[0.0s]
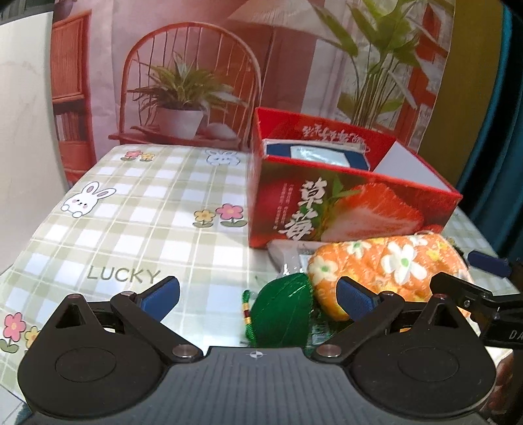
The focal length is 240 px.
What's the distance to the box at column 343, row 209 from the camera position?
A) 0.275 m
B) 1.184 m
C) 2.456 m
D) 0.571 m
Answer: A) 0.275 m
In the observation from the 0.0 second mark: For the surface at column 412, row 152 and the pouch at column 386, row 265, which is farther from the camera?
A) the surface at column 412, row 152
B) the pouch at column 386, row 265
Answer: A) the surface at column 412, row 152
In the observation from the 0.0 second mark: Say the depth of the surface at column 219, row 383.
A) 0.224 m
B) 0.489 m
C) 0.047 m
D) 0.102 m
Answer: C) 0.047 m
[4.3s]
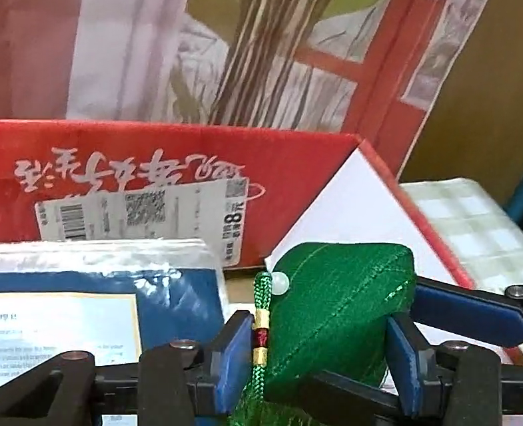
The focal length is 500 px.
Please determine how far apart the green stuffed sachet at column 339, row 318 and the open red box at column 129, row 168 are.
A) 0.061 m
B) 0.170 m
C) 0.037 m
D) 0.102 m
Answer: B) 0.170 m
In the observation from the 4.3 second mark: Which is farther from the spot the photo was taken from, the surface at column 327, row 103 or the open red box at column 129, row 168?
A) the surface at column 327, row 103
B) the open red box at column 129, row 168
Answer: A) the surface at column 327, row 103
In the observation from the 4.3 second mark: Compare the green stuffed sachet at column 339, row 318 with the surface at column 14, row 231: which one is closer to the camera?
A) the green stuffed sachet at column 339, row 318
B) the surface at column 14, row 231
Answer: A) the green stuffed sachet at column 339, row 318
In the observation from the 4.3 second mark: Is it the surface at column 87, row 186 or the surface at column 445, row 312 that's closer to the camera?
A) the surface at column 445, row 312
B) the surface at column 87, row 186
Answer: A) the surface at column 445, row 312
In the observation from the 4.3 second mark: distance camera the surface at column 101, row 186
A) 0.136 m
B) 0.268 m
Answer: B) 0.268 m
